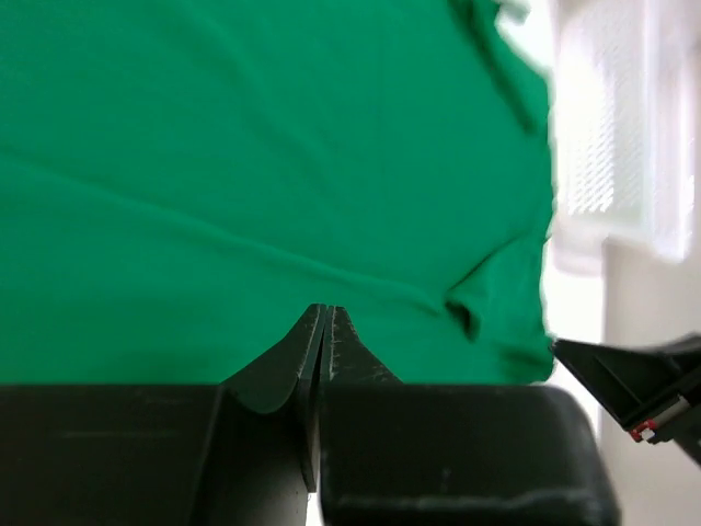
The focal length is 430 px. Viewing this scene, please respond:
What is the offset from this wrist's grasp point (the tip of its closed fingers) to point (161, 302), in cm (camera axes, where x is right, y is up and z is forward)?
(-7.9, 0.0, 5.0)

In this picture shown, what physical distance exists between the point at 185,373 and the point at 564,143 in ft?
1.712

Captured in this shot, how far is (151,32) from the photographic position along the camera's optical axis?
7.75 inches

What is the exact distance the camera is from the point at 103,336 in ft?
0.601

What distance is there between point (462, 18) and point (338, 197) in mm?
227

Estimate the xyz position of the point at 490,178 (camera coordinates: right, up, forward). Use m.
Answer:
(0.141, 0.085, 0.408)

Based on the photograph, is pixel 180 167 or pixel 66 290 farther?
pixel 180 167

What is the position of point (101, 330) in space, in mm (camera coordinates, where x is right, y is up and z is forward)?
(-103, -27, 182)

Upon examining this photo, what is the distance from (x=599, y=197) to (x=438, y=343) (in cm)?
30.6

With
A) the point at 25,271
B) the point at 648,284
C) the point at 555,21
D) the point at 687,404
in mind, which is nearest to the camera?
the point at 25,271

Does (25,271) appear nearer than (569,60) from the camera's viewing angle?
Yes

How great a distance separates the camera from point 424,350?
1.110 feet

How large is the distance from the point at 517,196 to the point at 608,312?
39.2 cm

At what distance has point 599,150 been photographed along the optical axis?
50.6 cm

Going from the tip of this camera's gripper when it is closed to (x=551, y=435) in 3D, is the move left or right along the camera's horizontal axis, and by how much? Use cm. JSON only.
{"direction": "right", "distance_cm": 2.1}

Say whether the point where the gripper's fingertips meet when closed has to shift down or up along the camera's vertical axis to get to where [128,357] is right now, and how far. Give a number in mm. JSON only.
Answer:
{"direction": "down", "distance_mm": 23}

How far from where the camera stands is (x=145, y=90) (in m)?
0.195

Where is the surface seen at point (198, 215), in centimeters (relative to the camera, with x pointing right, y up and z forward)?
(-7.1, 2.6, 21.2)

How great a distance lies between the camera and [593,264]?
0.636 m

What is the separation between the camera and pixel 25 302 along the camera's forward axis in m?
0.164

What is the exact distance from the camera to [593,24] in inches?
20.32

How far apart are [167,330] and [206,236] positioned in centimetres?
4.9

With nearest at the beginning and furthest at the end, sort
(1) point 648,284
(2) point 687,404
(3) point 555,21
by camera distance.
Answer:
1. (2) point 687,404
2. (3) point 555,21
3. (1) point 648,284

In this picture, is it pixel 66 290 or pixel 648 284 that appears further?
pixel 648 284

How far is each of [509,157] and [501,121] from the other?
3.8cm

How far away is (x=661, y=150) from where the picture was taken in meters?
0.598

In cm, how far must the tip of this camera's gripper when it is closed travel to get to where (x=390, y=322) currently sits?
16.8
